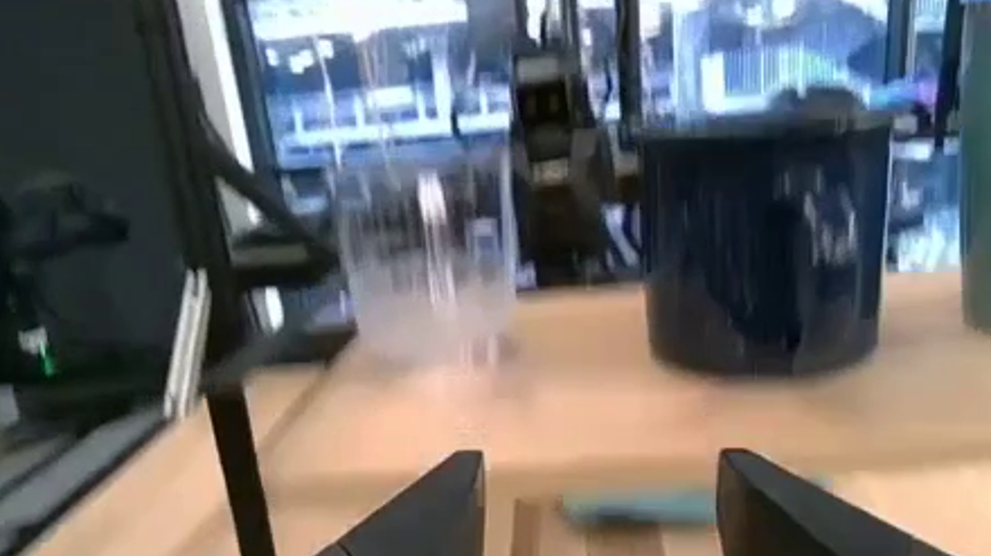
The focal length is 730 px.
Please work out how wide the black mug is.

Looks like 8.2 centimeters.

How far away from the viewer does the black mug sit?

Roughly 23.0 centimeters from the viewpoint.

